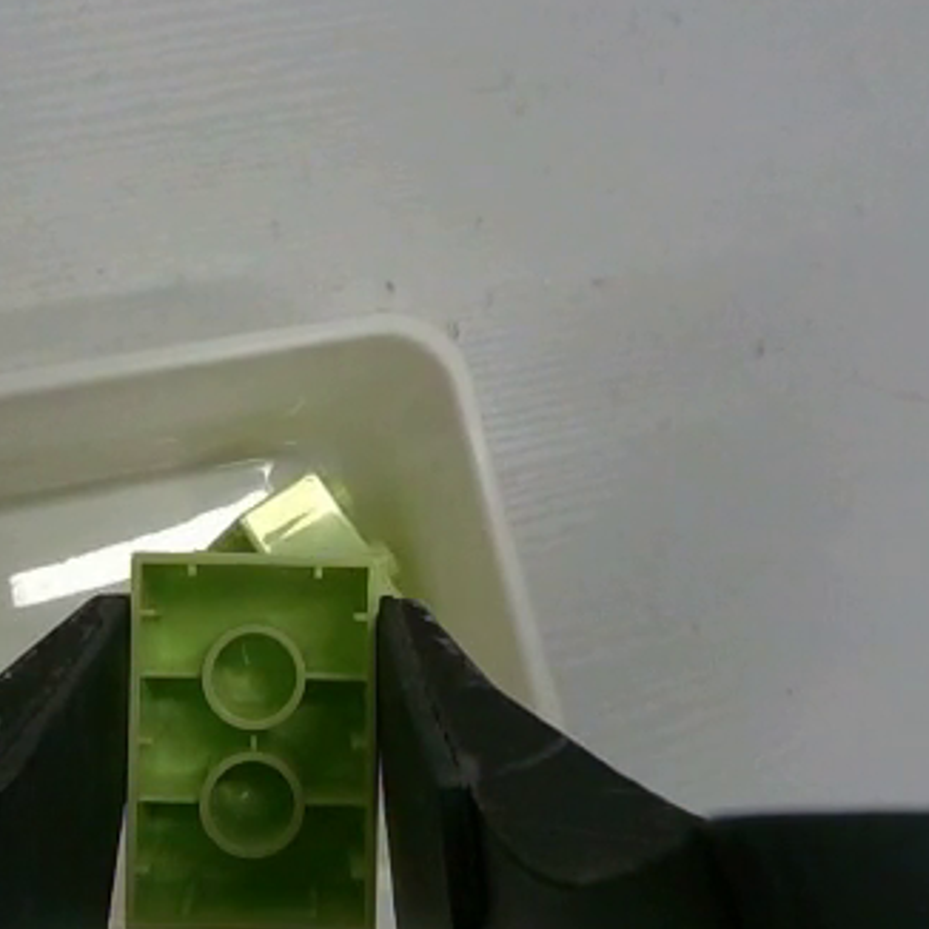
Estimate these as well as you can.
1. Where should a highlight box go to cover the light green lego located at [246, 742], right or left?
left
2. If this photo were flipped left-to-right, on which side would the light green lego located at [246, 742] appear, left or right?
right
